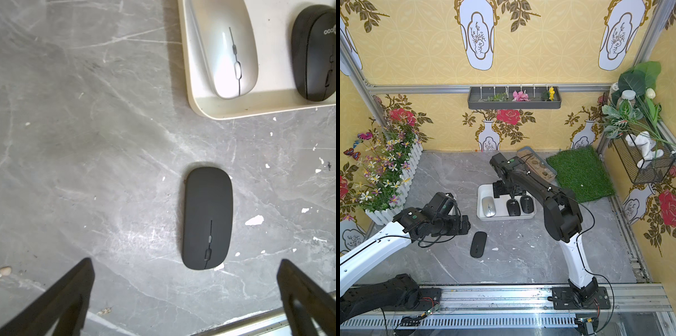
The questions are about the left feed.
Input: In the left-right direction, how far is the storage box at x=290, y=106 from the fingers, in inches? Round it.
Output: 5 in to the right to line up with the storage box at x=290, y=106.
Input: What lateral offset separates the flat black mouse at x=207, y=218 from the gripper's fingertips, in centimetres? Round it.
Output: My estimate is 3 cm to the right.
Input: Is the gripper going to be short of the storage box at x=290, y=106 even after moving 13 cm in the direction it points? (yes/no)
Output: Yes
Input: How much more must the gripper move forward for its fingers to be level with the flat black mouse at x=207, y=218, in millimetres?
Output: The flat black mouse at x=207, y=218: 91 mm.
